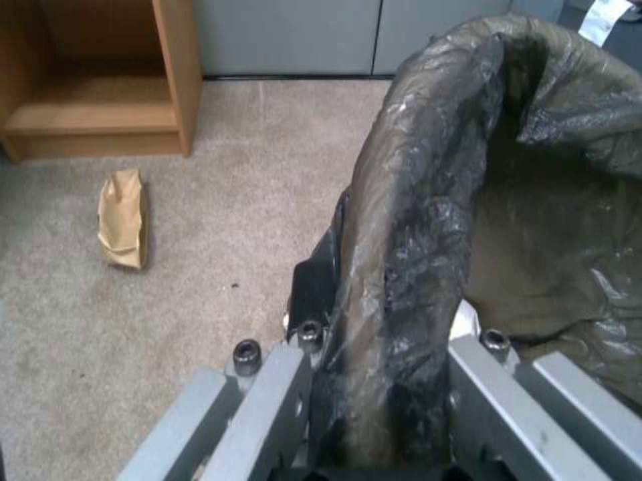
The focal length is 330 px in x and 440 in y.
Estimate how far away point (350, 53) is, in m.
1.12
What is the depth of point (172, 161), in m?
0.86
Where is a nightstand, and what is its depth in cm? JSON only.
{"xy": [99, 121], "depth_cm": 81.3}
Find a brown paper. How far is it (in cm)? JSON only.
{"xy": [122, 218], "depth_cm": 67.8}
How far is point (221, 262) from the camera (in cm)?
69.5
